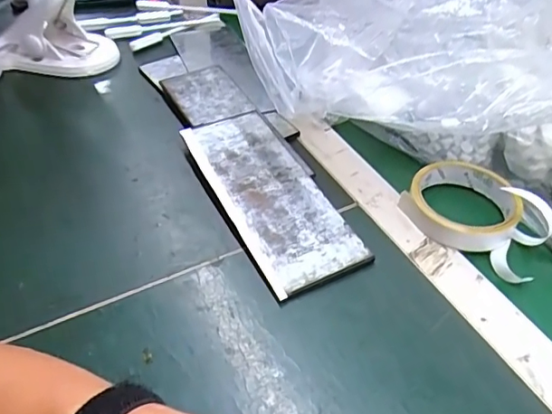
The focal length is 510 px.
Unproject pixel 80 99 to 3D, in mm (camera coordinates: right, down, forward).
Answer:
(-221, -121, 574)

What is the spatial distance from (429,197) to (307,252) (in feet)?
0.47

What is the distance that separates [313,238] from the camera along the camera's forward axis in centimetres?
40.6

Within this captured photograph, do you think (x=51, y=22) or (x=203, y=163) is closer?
(x=203, y=163)

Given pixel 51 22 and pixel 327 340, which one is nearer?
pixel 327 340

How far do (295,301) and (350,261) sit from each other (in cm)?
5.6

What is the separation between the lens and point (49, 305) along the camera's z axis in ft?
1.19

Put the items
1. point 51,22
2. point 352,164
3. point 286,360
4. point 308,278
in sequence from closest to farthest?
point 286,360, point 308,278, point 352,164, point 51,22

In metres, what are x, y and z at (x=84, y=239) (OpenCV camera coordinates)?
(-0.156, 0.027, 0.415)

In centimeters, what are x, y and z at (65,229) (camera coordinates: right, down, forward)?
(-17.6, 1.9, 42.7)

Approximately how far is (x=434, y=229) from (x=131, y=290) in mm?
245

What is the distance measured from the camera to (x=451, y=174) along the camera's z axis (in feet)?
1.52

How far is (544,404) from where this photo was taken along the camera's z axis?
324 millimetres

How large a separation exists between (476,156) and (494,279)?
0.14 meters

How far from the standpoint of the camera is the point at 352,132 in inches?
20.39

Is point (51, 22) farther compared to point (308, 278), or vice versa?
point (51, 22)

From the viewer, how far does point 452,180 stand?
18.40 inches

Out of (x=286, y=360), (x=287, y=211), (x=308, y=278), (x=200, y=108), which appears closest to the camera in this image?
(x=286, y=360)

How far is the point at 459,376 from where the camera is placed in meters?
0.34

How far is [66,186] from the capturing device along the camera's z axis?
469mm

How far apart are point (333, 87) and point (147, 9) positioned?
384 millimetres

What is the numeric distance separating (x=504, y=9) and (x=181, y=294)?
1.066ft

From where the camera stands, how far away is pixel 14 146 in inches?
20.48
